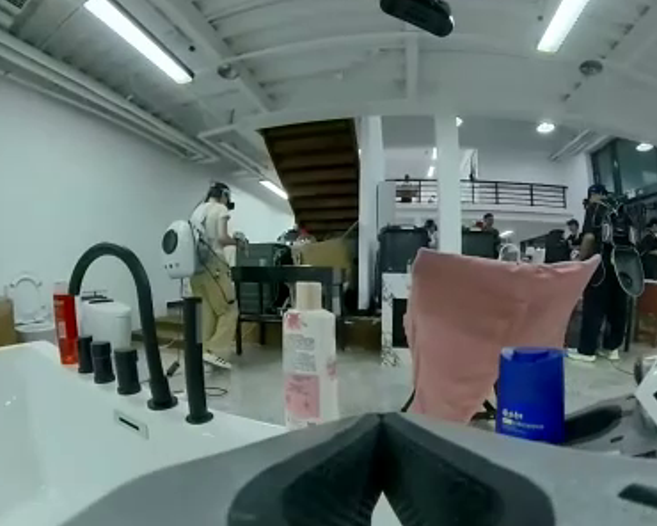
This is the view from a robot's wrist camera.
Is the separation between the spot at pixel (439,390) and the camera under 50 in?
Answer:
yes
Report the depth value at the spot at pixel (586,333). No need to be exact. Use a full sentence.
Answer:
From where the picture was taken, the spot at pixel (586,333) is about 175 cm away.
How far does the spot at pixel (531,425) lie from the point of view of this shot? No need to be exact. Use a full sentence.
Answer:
The spot at pixel (531,425) is at a depth of 14 cm.
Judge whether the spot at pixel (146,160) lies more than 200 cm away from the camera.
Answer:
yes
